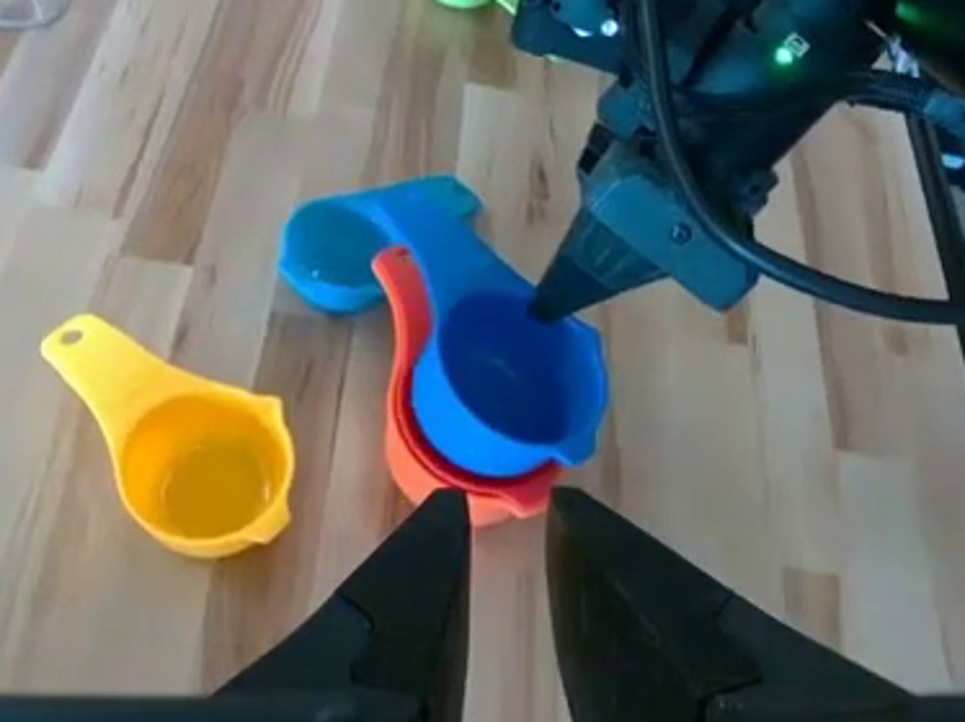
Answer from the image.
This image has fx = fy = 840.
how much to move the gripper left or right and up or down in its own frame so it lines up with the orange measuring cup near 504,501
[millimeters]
The gripper should go 16mm right and 110mm down.
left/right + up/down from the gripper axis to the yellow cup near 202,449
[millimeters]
It's 121mm left and 106mm down in the gripper's frame.
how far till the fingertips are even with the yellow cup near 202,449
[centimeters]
25.8cm.
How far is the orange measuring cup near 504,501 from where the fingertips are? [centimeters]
Something like 24.2cm.
